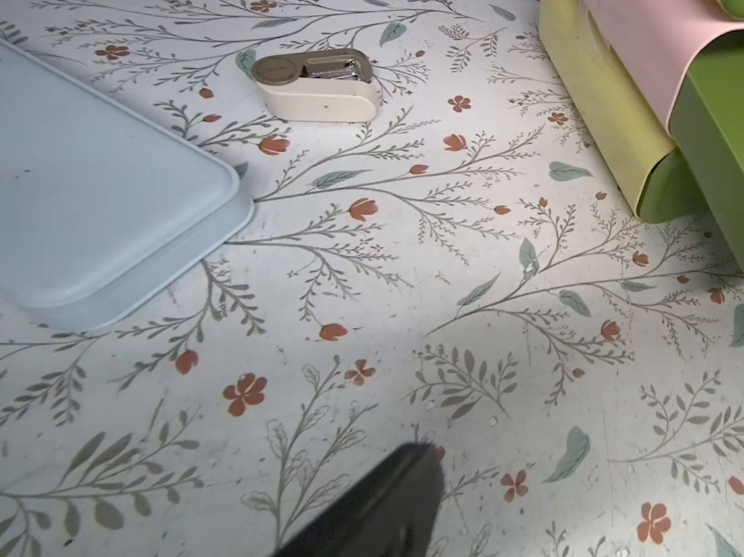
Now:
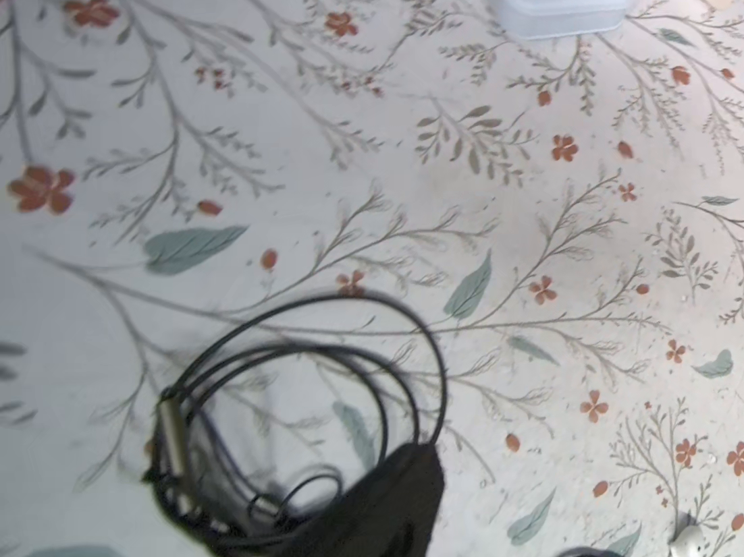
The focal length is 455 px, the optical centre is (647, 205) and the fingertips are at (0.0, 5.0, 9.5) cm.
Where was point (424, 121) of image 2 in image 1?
[1, 531]
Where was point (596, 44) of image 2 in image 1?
[233, 253]
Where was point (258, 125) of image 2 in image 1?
out of view
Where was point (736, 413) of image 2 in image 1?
[621, 480]
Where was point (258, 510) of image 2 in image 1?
out of view
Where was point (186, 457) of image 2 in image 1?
out of view
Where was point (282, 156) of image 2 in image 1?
out of view
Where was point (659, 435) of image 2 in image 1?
out of view
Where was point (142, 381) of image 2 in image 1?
out of view
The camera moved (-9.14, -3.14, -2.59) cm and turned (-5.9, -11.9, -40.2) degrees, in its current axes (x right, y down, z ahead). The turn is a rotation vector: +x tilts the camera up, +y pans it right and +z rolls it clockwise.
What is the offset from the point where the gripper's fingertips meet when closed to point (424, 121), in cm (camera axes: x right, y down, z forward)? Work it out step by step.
In image 1: (1, 531)
Lens distortion: small, but non-square pixels can throw off triangulation
Depth by eye ≈ 23.9 cm
Right of the camera ≈ -11.8 cm
Down from the camera ≈ -4.1 cm
Offset = (right, down, depth) - fingertips = (-11.8, -4.1, 23.9) - (0.0, 5.0, 9.5) = (-11.8, -9.1, 14.4) cm
Between the fingers? no
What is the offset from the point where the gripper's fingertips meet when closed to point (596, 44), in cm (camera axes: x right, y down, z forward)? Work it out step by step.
In image 1: (233, 253)
Lens distortion: small
Without the rotation = (233, 253) rotated by (5.9, 11.9, 40.2) degrees = (438, -10)
Disparity in x = 438 - 596 = -158 px
Pixels from centre = 438 - 647 = -209 px
Depth = (focal length · move right - pixels from centre · move ahead) / disparity = (455 · (-9.14) - (-209) · (-2.59)) / (-158) = (-4158.7 - 541.31) / (-158) = -4700.01 / (-158) = 29.7 cm
Right of the camera ≈ -3.4 cm
Down from the camera ≈ -9.9 cm
Offset = (right, down, depth) - fingertips = (-3.4, -9.9, 29.7) - (0.0, 5.0, 9.5) = (-3.4, -14.9, 20.2) cm
Between the fingers? no
